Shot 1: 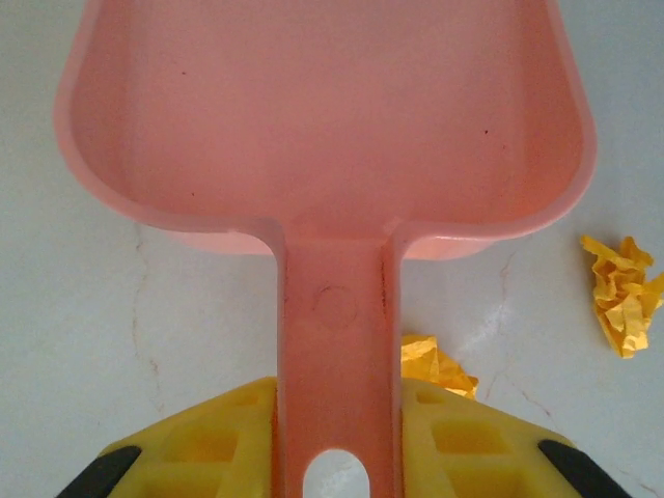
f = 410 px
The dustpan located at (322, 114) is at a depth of 0.140 m.
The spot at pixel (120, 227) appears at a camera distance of 0.169 m.
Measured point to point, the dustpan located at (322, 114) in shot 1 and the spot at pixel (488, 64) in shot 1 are 0.061 m apart.
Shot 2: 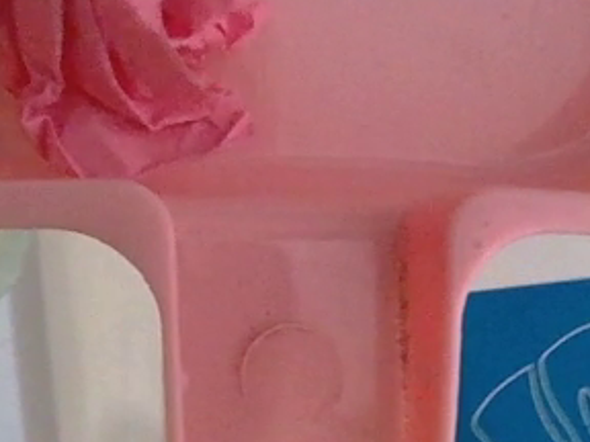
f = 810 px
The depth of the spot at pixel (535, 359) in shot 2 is 0.609 m.
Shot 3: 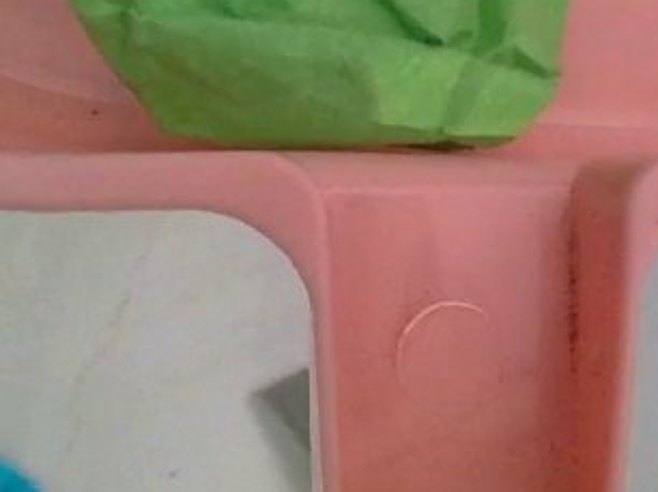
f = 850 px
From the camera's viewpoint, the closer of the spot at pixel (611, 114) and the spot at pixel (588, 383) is the spot at pixel (588, 383).
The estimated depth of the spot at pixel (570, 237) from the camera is 0.067 m.
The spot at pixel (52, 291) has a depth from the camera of 0.437 m.
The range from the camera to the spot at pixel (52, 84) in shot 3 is 0.094 m.
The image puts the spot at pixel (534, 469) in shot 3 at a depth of 0.068 m.
